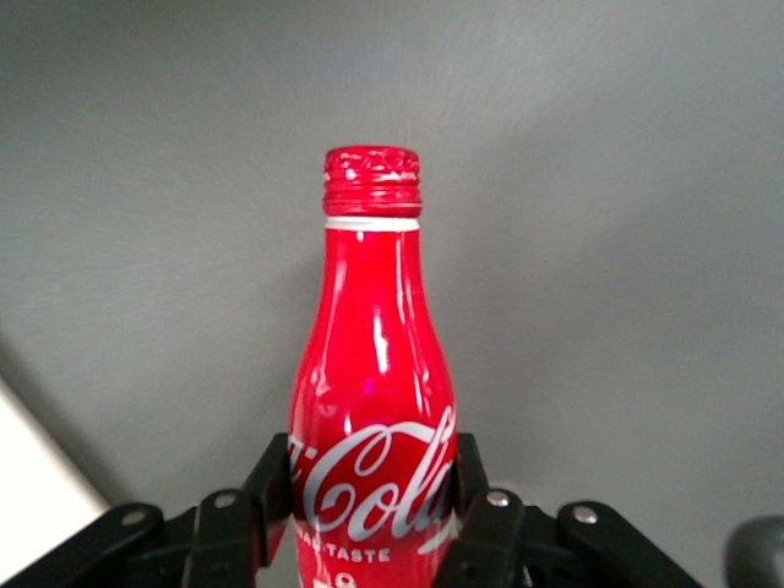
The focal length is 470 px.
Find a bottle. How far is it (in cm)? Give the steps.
Location: (371, 419)
Edge pixels: (299, 366), (446, 366)
Apparent size = 446 - 299 = 147 px
Actual size: about 4.1 cm
Distance = focal length * actual size / apparent size = 470 * 4.1 / 147 = 13.1 cm
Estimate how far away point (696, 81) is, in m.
0.244
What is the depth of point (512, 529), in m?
0.094
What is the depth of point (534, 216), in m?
0.246
